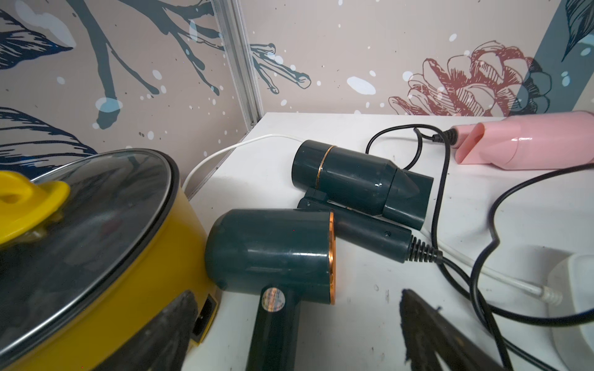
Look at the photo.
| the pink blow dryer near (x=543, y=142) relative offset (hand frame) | 289 mm to the right, 16 mm up and 173 mm forward. |
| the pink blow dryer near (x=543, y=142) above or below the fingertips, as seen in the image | Above. |
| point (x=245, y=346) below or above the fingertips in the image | Below. |
